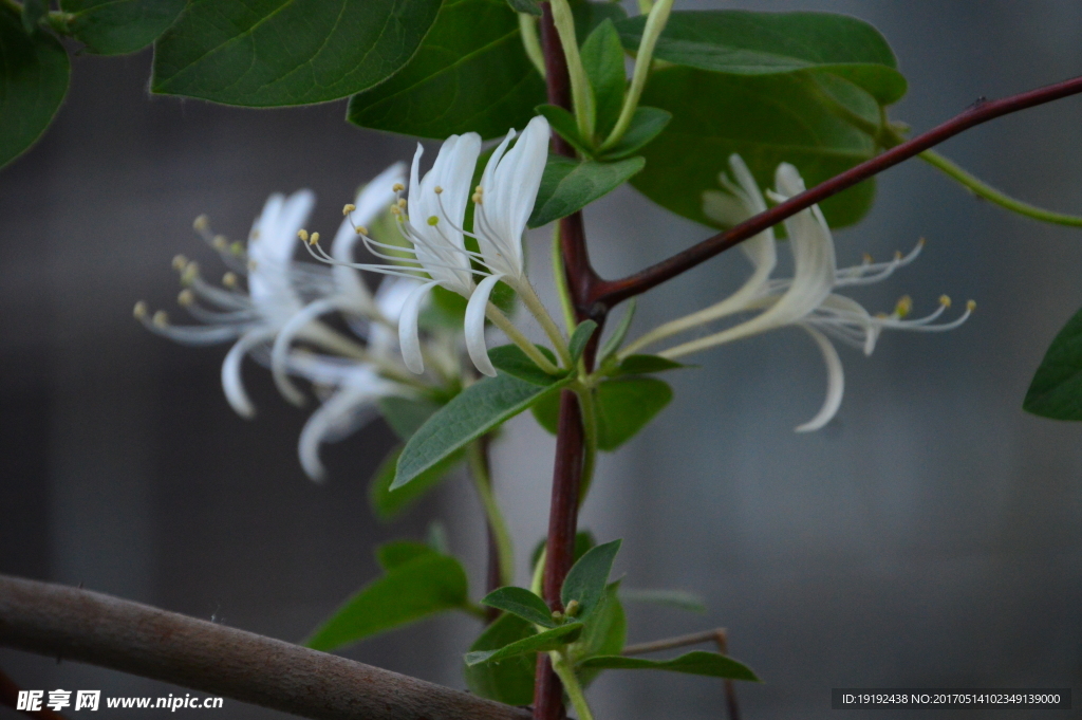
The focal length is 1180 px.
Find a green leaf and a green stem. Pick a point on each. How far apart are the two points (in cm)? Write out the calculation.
Green leaf: at (777, 47), depth ≈ 13.6 cm
Green stem: at (492, 512), depth ≈ 18.0 cm
Offset in the image plane ≈ 6.9 cm
Depth offset = 18.0 - 13.6 = 4.4 cm
Distance = sqrt(offset in the image plane^2 + depth offset^2) = sqrt(6.9^2 + 4.4^2) = 8.2 cm
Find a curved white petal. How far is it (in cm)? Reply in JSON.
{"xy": [831, 383], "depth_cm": 15.4}
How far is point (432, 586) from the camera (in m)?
0.166
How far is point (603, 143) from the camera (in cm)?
12.5
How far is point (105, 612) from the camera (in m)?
0.099
